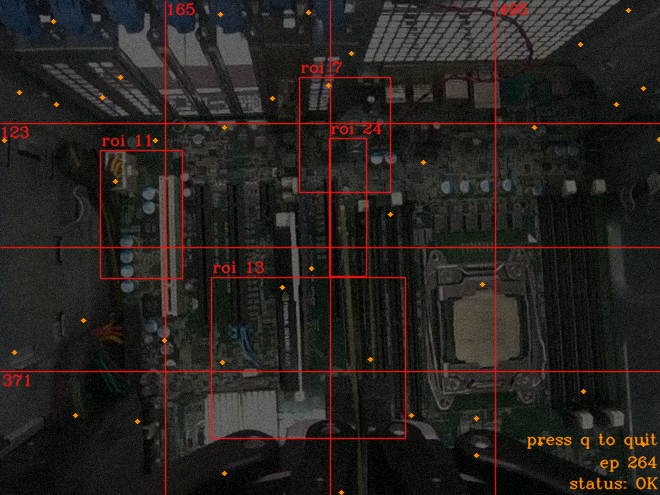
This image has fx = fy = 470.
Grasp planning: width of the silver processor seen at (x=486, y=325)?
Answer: 4.4 centimetres
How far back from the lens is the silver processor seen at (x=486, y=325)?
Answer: 29.7 centimetres
